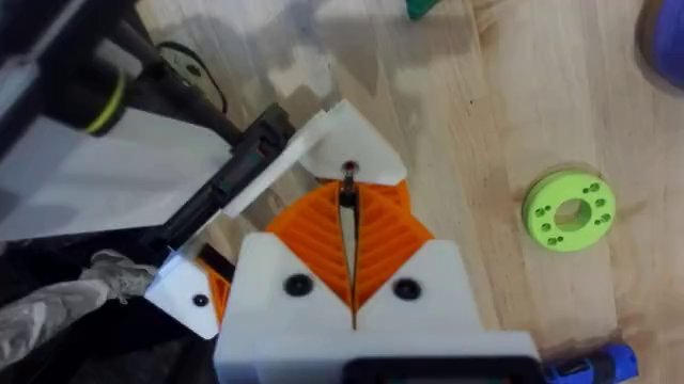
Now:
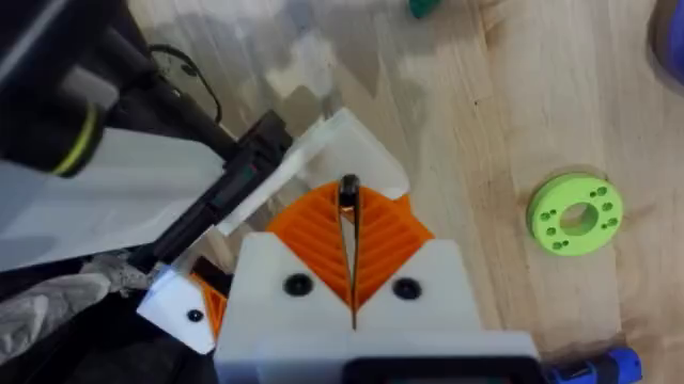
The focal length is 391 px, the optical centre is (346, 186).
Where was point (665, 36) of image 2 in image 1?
[651, 37]
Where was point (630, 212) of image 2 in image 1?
[622, 208]
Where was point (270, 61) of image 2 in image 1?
[273, 61]
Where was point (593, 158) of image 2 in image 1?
[586, 155]
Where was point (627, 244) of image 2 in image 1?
[621, 241]
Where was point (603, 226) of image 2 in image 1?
[596, 222]
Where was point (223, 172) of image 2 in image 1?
[230, 156]
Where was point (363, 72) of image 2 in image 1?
[362, 71]
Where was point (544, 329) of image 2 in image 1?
[541, 326]
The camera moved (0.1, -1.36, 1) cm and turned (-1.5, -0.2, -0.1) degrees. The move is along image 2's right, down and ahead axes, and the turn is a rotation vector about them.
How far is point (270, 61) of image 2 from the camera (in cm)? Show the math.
Same point in image 1: (273, 61)
Lens distortion: small
Corrected for the turn = (273, 61) rotated by (1.5, 0.2, 0.1) degrees = (274, 50)
Shift in y = 50 - 61 = -11 px
Pixels from centre = 50 - 186 = -136 px
Depth = (focal length * move down - pixels from centre * move ahead) / shift = (391 * (-1.36) - (-136) * 1) / (-11) = (-531.76 - (-136)) / (-11) = -395.76 / (-11) = 36.0 cm
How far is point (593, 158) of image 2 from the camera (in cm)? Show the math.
Same point in image 1: (586, 155)
Lens distortion: small
Corrected for the turn = (586, 155) rotated by (1.5, 0.2, 0.1) degrees = (589, 145)
Shift in y = 145 - 158 = -13 px
Pixels from centre = 145 - 186 = -41 px
Depth = (focal length * move down - pixels from centre * move ahead) / shift = (391 * (-1.36) - (-41) * 1) / (-13) = (-531.76 - (-41)) / (-13) = -490.76 / (-13) = 37.8 cm
